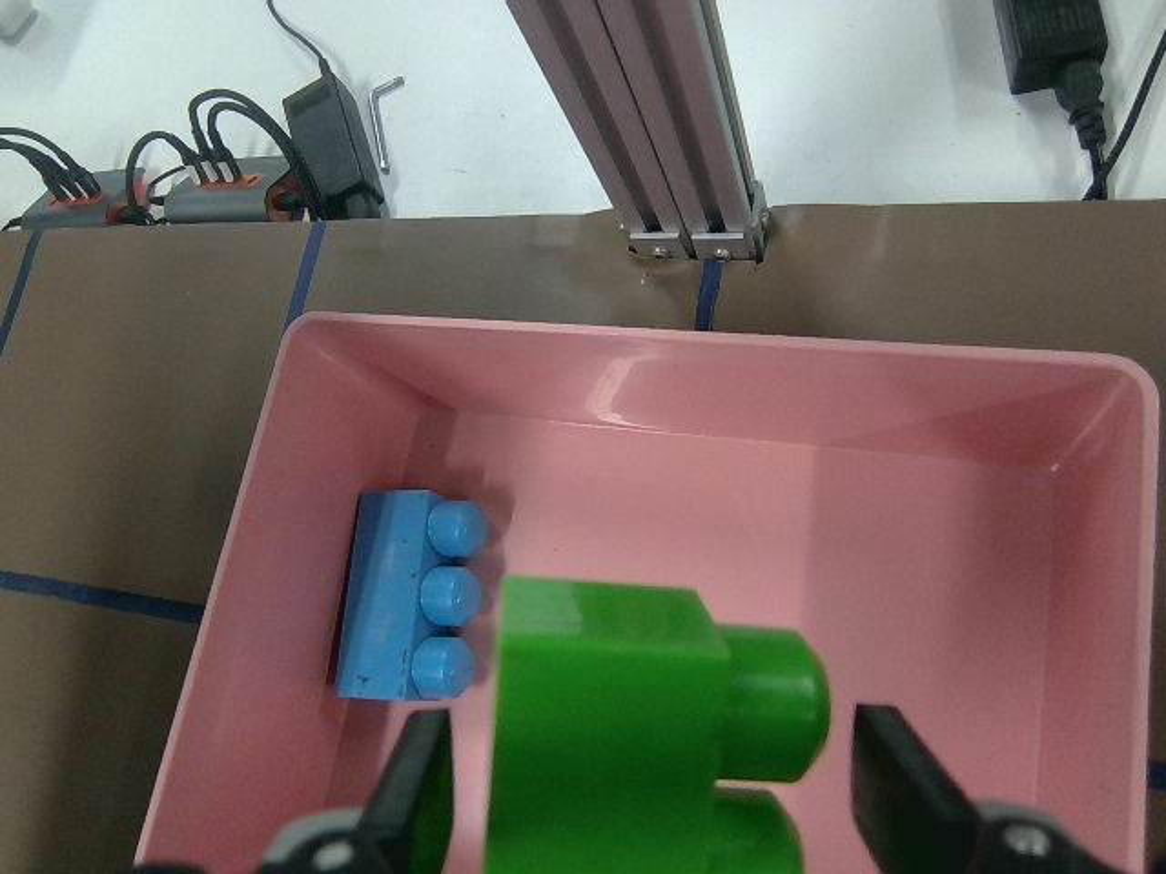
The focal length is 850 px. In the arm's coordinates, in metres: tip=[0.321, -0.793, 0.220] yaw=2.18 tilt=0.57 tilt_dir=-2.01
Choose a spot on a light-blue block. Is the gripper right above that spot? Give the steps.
Light-blue block: at (410, 587)
Where the gripper would land: (649, 741)
Error right in the image ≈ -0.153 m
Error up in the image ≈ 0.074 m
Image right, in the arm's axes = (cos(yaw), sin(yaw)) = (cos(2.18), sin(2.18)) = (-0.572, 0.820)
Image up, in the arm's axes = (-sin(yaw), cos(yaw)) = (-0.820, -0.572)
Move = error right * image right + error up * image up = -0.153 * (-0.572, 0.820) + 0.074 * (-0.820, -0.572) = (0.027, -0.168) m
Target = tip + move = (0.321, -0.793) + (0.027, -0.168) = (0.348, -0.961) m
Length of the move = sqrt(0.027^2 + (-0.168)^2) = 0.170 m
Lined up (within 0.02 m)? 0.170 >= 0.02, so no
